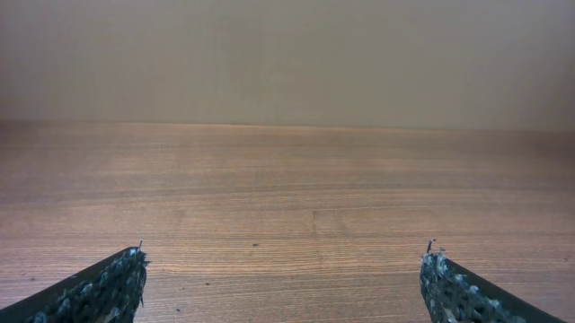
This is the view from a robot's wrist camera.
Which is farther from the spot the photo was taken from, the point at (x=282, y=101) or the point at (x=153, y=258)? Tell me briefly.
The point at (x=282, y=101).
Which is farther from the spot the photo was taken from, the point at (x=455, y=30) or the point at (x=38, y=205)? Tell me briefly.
The point at (x=455, y=30).
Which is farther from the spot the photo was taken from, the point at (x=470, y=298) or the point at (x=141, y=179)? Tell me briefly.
The point at (x=141, y=179).
